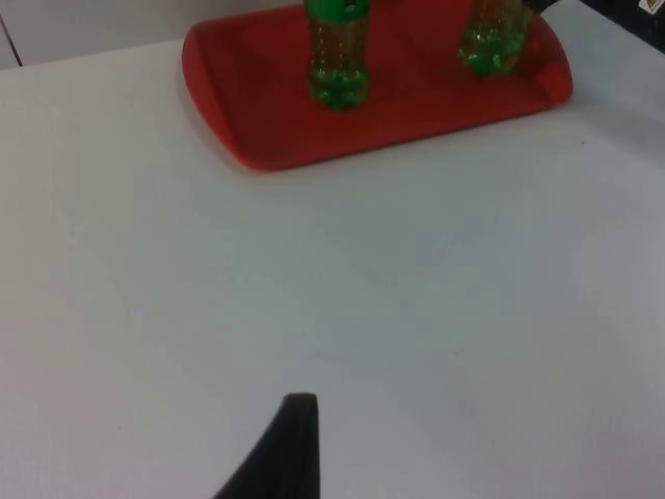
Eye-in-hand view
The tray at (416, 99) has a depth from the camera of 25.6in.
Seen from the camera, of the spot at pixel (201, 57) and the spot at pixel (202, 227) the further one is the spot at pixel (201, 57).
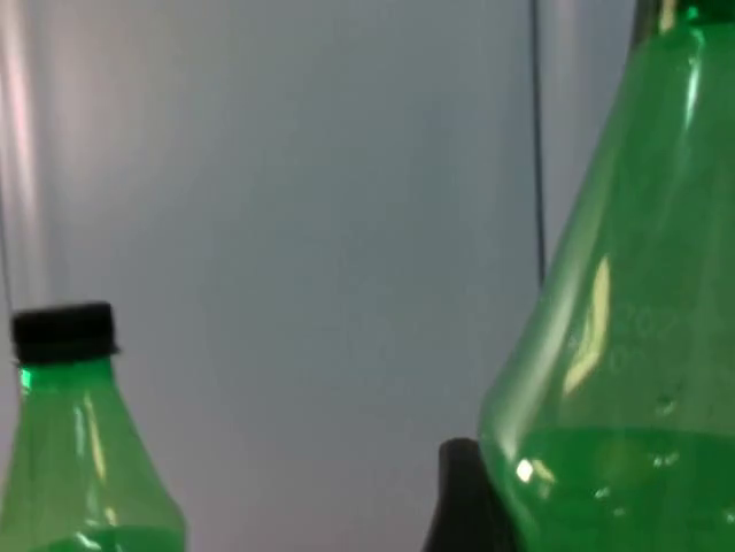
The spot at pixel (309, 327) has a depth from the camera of 15.8in.
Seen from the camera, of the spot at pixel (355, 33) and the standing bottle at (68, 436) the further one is the spot at pixel (355, 33).
